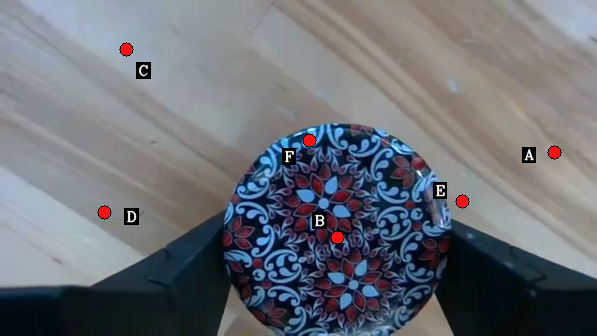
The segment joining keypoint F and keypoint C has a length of 0.081 meters.
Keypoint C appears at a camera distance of 0.110 meters.
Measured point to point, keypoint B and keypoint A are 0.102 meters apart.
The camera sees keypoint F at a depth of 0.080 meters.
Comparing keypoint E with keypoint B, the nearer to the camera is keypoint B.
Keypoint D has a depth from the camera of 0.115 meters.
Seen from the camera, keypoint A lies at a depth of 0.120 meters.
